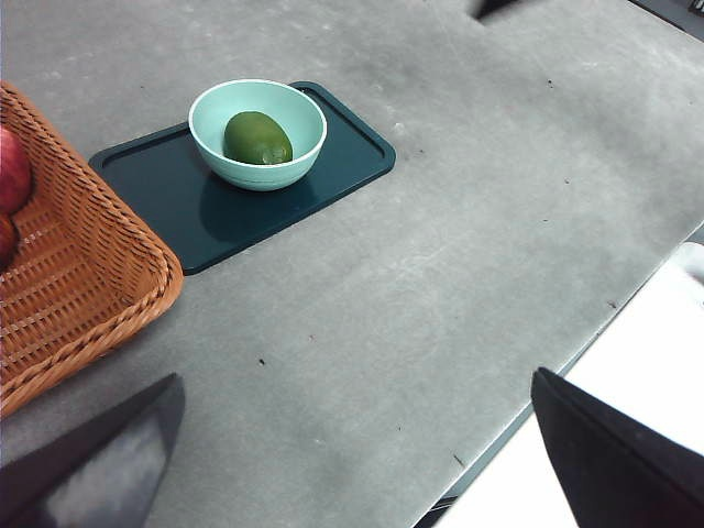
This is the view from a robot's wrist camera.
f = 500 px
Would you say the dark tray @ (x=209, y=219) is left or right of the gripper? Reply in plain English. My answer: left.
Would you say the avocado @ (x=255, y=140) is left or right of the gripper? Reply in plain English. My answer: left.
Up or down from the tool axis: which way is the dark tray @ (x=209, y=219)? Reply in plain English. In the gripper frame, the vertical direction toward the dark tray @ (x=209, y=219) is down.
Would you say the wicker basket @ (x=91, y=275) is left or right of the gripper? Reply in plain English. My answer: left.
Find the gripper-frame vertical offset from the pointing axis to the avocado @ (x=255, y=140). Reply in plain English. Approximately 1.7 cm up.
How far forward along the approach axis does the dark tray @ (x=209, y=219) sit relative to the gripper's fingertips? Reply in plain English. 32.9 cm forward.
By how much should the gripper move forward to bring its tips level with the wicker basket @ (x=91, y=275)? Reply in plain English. About 25.6 cm.
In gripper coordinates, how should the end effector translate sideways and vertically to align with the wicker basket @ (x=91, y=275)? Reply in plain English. The gripper should go 20.9 cm left and 7.3 cm down.
